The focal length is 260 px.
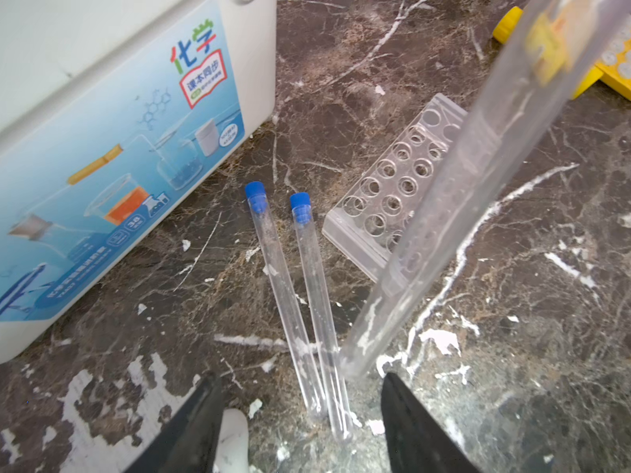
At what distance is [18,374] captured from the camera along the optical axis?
168mm

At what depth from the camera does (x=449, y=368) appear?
0.190 m

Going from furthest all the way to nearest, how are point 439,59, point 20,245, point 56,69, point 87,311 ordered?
point 439,59
point 87,311
point 20,245
point 56,69

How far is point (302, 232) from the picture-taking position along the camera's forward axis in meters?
0.207

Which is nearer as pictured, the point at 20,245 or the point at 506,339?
the point at 20,245

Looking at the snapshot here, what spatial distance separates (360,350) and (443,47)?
0.285 m

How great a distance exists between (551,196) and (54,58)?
1.060 ft

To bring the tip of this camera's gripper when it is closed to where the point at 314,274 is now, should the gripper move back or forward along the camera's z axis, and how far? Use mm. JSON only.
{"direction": "forward", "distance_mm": 105}

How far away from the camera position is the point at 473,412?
184 mm

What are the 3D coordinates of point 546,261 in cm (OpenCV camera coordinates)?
(17.9, 1.8, 21.8)

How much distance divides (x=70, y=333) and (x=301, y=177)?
0.659 feet

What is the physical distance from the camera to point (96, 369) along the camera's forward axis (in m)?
0.173

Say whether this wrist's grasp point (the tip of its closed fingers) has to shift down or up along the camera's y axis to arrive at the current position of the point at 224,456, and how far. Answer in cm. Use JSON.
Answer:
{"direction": "down", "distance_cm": 6.5}

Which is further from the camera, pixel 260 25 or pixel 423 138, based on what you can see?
pixel 423 138

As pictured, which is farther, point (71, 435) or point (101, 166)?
point (71, 435)

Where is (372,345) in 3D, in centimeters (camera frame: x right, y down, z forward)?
(3.9, 7.1, 18.8)

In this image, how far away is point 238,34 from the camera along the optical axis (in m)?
0.143

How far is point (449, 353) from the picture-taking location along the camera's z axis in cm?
19.3

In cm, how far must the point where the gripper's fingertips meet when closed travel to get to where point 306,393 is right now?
9.7

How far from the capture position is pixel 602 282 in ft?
0.710

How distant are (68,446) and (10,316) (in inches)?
3.45

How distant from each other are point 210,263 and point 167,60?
0.125m

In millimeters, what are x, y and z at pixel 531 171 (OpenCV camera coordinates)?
(185, -53, 241)

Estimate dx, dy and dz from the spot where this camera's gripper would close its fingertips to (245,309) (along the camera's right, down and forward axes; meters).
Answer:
(-0.046, -0.001, 0.097)

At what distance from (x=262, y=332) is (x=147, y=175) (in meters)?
0.121

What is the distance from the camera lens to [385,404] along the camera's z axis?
0.306 ft

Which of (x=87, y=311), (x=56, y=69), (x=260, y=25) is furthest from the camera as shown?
(x=87, y=311)
